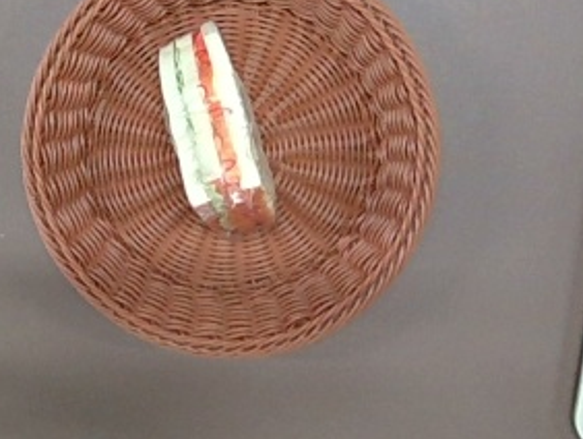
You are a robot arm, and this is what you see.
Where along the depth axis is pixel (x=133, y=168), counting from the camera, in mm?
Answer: 609
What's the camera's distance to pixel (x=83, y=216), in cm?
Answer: 59.9
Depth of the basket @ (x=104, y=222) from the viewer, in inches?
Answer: 24.0
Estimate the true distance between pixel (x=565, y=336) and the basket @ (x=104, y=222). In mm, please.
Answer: 377
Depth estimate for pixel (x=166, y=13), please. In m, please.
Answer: 0.586
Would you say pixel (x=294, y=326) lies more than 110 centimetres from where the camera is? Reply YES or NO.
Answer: NO.
